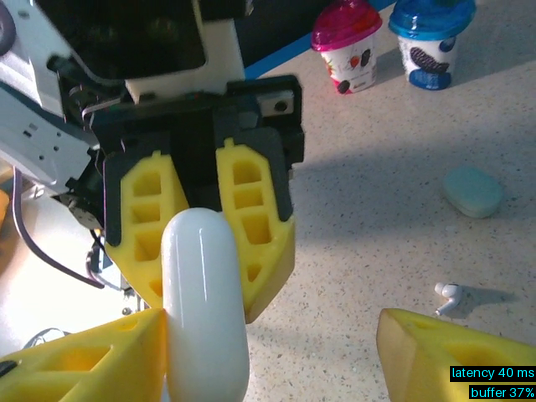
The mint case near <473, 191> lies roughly 12.6 inches from the fingertips.
